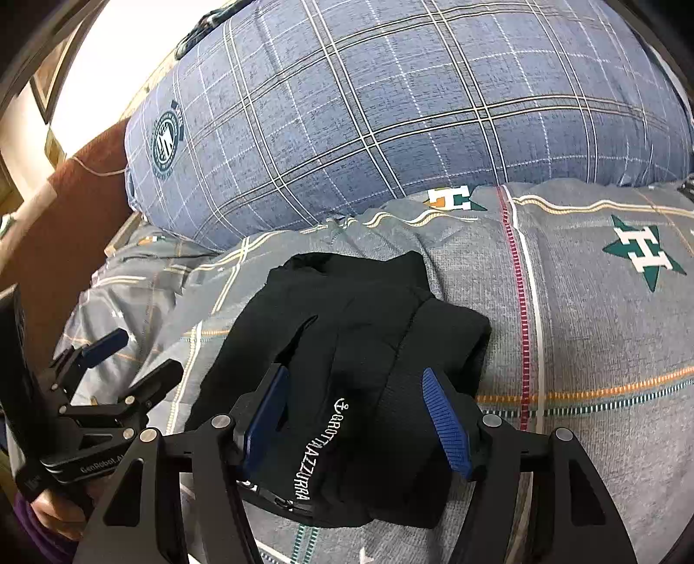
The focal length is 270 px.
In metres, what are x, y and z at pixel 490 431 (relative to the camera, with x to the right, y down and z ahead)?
(0.043, 0.041, 0.068)

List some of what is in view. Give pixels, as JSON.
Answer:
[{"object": "bed", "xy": [585, 347]}]

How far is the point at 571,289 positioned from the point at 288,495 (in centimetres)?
23.8

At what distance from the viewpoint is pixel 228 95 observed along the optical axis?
0.314 m

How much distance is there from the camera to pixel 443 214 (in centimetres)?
26.8

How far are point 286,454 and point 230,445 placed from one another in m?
0.074

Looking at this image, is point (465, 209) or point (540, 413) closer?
point (540, 413)

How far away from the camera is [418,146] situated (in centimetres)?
30.6

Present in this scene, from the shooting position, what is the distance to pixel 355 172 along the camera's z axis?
354 millimetres

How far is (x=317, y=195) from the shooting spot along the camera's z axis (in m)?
0.391

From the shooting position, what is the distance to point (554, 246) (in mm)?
186

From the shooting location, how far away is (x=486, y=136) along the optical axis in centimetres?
26.8

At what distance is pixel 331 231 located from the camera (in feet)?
1.128

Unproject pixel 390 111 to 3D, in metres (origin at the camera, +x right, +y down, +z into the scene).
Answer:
(0.048, -0.246, 0.286)

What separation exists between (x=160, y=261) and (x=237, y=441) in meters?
0.564

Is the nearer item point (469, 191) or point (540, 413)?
point (540, 413)

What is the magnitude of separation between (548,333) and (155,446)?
0.712 ft

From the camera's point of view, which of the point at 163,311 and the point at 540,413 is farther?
the point at 163,311
